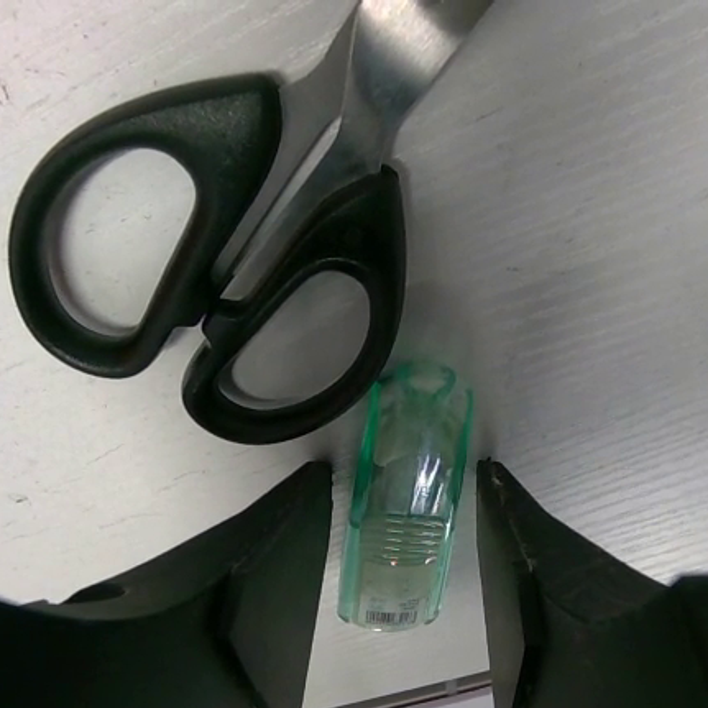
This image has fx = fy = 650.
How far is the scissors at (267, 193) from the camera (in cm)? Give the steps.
Actual size ≈ 5.3 cm
Edges: (68, 136), (404, 233)
Apparent size = √((404 - 68)² + (233 - 136)²) = 350 px
Distance = focal length · actual size / apparent size = 650 · 5.3 / 350 = 9.8 cm
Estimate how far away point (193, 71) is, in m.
0.093
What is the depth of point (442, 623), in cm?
19.3
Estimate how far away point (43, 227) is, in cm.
10.5
